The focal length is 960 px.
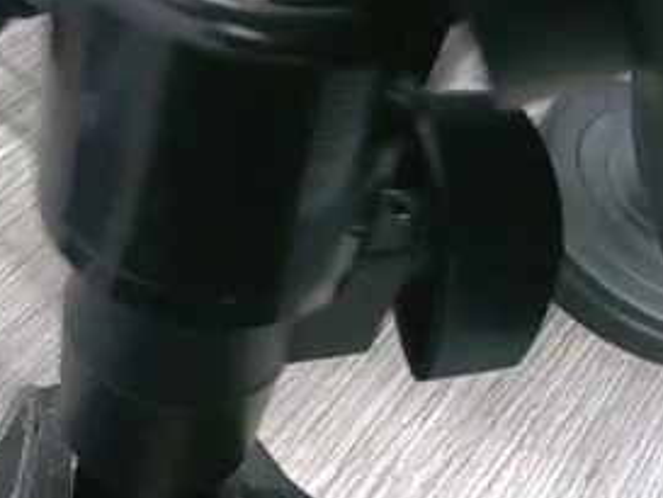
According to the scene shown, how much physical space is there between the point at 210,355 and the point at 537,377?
214 mm

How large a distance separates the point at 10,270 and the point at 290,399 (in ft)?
0.274

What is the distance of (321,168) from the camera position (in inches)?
3.06

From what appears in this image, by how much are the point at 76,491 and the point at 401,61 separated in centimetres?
6.5

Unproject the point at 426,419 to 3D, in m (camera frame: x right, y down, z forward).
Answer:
(0.025, 0.047, 0.268)

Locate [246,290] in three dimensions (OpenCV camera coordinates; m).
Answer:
(-0.008, 0.004, 0.083)

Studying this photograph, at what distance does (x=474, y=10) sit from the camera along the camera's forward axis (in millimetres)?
68

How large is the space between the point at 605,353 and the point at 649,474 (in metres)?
0.039

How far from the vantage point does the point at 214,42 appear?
69mm

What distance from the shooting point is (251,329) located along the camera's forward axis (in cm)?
8.9

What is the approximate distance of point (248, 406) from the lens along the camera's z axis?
0.329ft

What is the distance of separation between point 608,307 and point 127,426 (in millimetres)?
229

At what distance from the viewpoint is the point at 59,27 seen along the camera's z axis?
0.247 feet

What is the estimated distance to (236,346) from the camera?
90 mm

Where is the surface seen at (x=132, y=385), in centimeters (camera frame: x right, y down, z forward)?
(-2.0, 1.4, 9.4)

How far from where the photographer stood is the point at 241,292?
0.274 feet

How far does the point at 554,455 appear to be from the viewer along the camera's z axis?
27.5 cm
